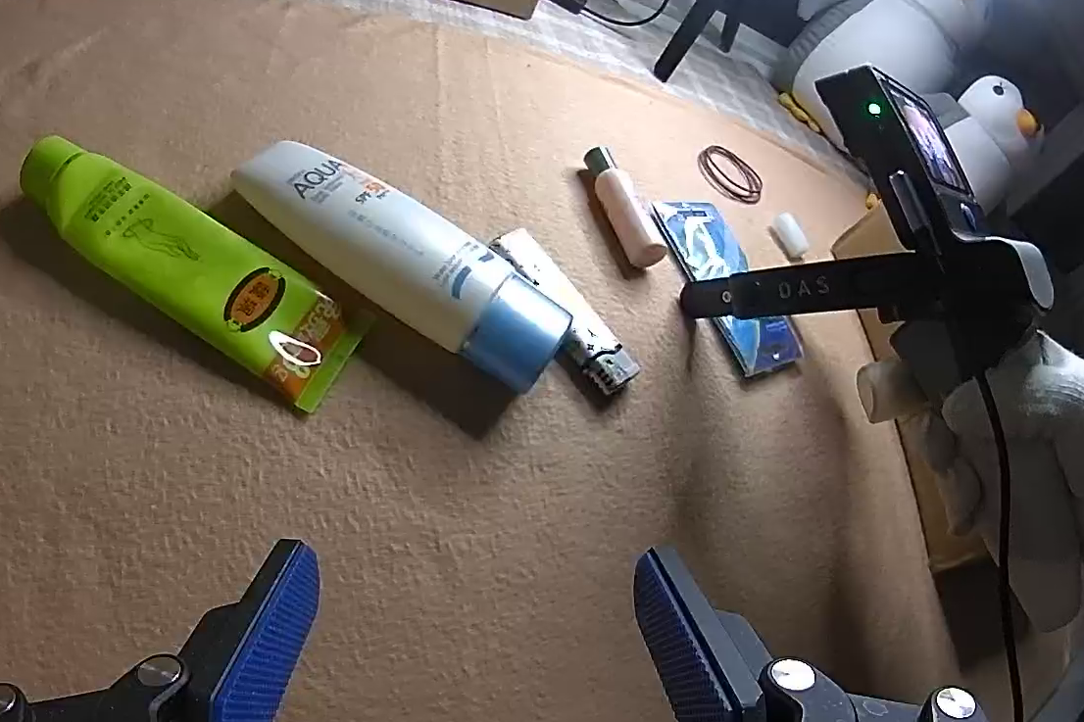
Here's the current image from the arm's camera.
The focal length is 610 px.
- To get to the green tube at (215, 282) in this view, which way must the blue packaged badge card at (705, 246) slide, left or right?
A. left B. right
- A.
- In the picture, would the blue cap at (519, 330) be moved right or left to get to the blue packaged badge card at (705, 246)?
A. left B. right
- B.
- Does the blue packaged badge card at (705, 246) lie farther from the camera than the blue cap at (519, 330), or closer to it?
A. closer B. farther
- B.
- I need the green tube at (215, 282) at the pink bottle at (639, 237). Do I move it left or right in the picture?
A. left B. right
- B.
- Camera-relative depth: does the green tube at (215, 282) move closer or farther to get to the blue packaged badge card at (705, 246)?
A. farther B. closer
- A.
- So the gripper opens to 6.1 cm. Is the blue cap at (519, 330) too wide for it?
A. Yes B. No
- B.
